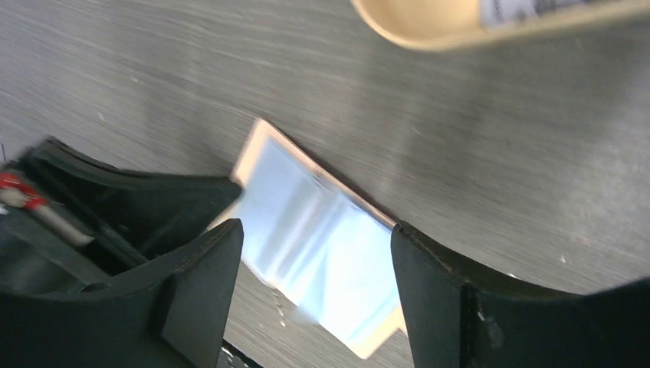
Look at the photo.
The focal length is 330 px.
The spot at (615,110) vs the spot at (445,206), which is nearer the lens?
the spot at (615,110)
How far is it from the spot at (367,202) over to the spot at (201,326)?
13.0 cm
What distance separates the spot at (489,110) from the camera?
16.2 cm
Checking: how far is the spot at (201,326) from my camera right now?
10.1 cm
